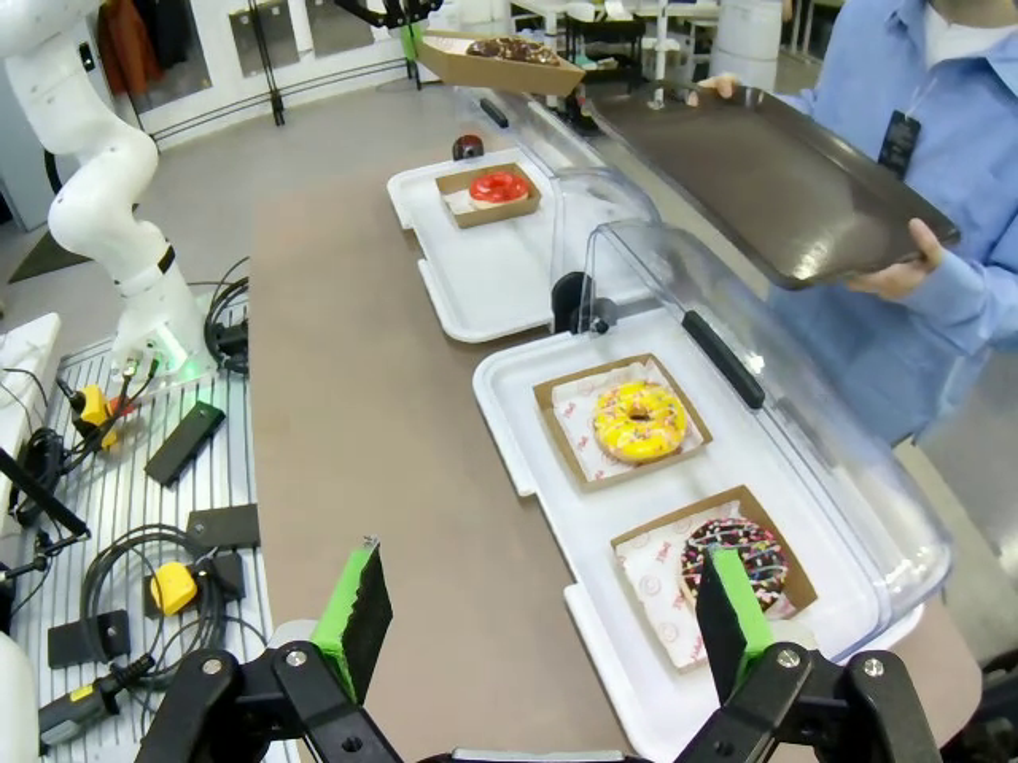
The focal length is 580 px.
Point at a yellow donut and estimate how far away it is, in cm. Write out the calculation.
Position in the image: (638, 417)
Edges: (594, 422), (686, 422)
Span in the image = 686 - 594 = 92 px
True span ≈ 9.2 cm
Depth = focal length · true span / span in the image = 580 · 9.2 / 92 = 58.0 cm
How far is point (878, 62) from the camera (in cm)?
45.8
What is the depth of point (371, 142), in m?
3.103
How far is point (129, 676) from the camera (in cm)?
51.9
